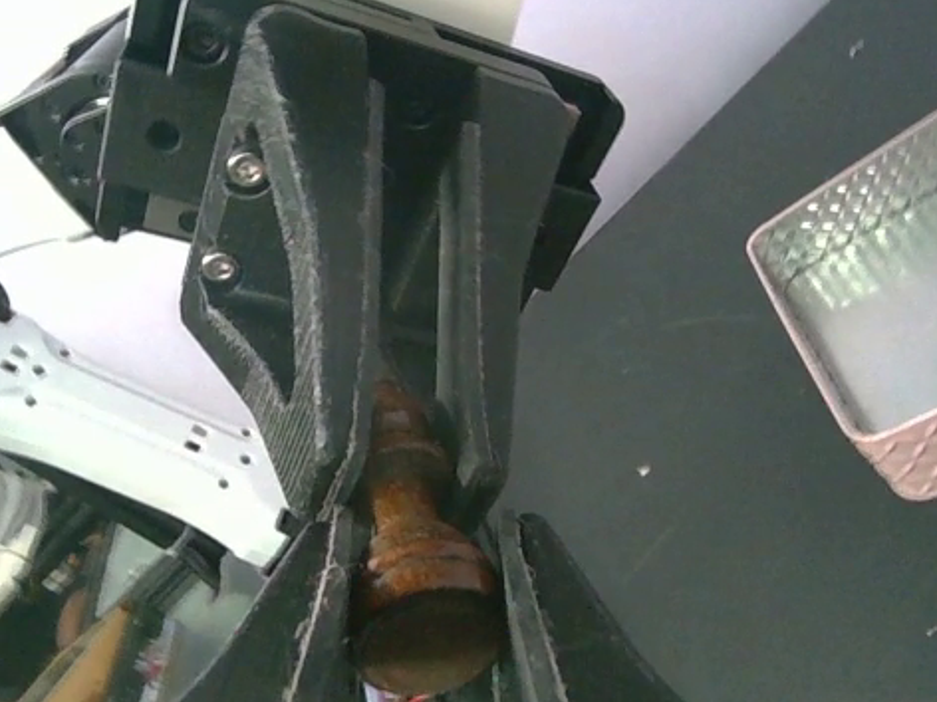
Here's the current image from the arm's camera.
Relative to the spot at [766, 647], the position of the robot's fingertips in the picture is higher.
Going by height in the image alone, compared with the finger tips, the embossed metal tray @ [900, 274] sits higher.
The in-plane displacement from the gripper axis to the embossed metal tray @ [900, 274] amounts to 266 mm right and 107 mm down.
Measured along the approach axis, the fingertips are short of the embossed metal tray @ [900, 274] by 318 mm.
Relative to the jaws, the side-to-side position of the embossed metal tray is 266 mm right.
